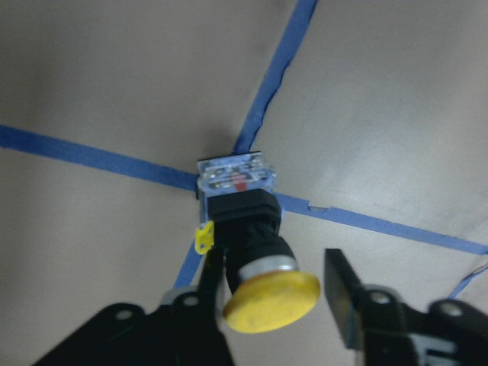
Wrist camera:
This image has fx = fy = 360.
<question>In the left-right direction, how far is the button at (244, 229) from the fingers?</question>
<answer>Maybe 1.4 centimeters to the left.</answer>
